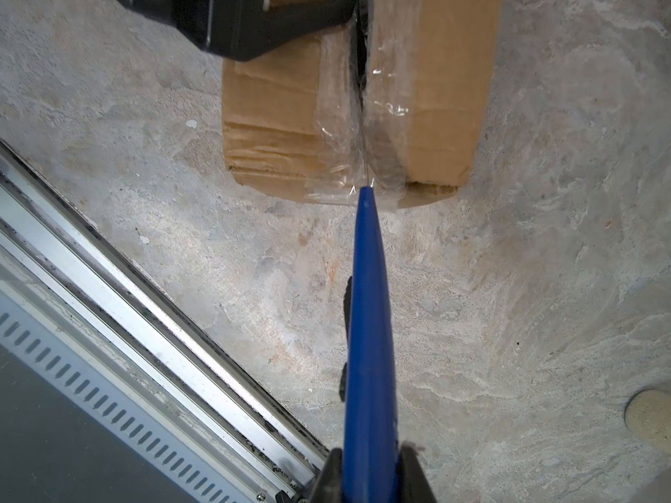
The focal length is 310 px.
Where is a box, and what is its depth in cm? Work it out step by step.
Pixel: (291, 109)
Edges: (222, 99), (486, 99)
Size in the image = 486 - 222 = 264 px
Real size ~ 13.2 cm
Depth = focal length * real size / size in the image = 310 * 13.2 / 264 = 15.5 cm
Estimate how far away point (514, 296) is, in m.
0.355
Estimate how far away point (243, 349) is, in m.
0.328
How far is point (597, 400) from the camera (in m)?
0.399
